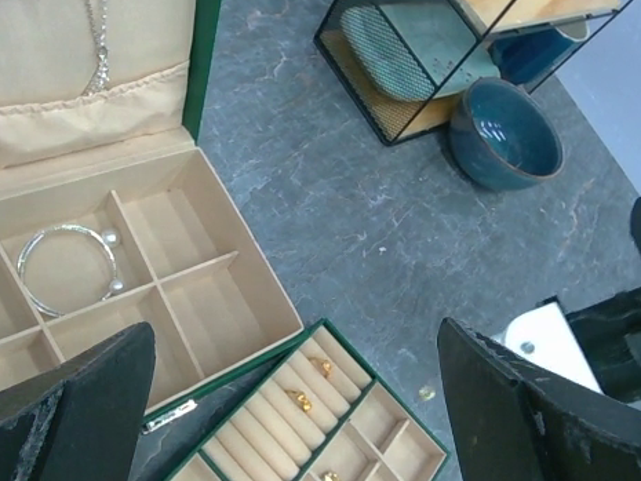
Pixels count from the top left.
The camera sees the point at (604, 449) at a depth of 2.7 inches.
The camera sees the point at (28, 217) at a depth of 14.4 inches.
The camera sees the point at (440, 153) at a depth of 25.5 inches.
